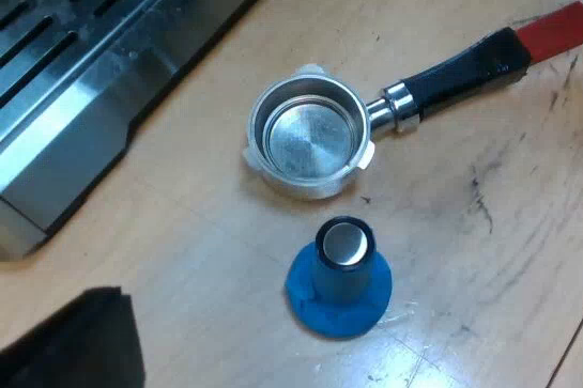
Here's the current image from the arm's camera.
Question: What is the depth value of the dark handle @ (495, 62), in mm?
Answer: approx. 351 millimetres

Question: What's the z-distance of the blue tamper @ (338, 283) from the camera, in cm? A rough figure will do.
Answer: approx. 27 centimetres

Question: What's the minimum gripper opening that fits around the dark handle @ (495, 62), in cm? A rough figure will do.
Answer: approx. 2 centimetres

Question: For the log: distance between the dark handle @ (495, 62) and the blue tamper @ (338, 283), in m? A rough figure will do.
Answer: approx. 0.16 metres

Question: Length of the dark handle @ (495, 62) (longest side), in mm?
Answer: approx. 69 millimetres

